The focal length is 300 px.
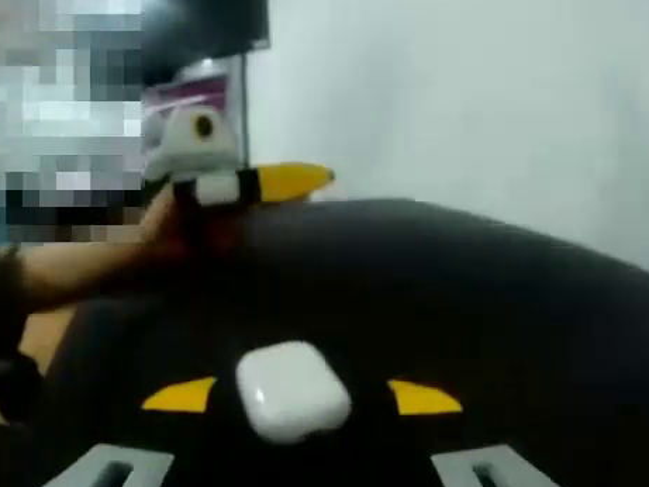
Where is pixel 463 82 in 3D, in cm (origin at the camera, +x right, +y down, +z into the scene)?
(31.9, -36.0, 54.6)

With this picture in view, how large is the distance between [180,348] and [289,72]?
148.6 cm

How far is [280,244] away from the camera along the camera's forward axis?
392mm

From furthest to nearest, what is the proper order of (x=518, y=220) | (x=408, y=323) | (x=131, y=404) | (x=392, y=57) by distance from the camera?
(x=392, y=57)
(x=518, y=220)
(x=408, y=323)
(x=131, y=404)

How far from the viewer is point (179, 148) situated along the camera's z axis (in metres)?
0.23

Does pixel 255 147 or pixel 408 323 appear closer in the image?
pixel 408 323

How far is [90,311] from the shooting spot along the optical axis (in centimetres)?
19.7

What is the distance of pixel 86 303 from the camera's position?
212 millimetres

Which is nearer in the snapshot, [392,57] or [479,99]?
[479,99]

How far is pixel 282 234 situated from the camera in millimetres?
444

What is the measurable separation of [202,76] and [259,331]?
2.333 ft

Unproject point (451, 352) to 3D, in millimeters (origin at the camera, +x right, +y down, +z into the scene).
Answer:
(80, 67, 165)

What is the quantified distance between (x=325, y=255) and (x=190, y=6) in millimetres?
684

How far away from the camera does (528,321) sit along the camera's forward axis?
187mm

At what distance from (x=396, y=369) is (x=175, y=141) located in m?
0.24

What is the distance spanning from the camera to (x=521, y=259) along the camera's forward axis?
12.52 inches

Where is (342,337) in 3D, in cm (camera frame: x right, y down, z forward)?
(1.2, 6.1, 18.7)

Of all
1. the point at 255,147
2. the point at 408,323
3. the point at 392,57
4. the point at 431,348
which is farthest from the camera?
the point at 255,147

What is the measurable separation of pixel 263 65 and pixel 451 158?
150.6cm

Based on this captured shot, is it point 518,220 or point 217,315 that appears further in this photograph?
point 518,220

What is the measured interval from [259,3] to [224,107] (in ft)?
0.89

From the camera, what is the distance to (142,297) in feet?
0.76

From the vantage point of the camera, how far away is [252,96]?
1931mm
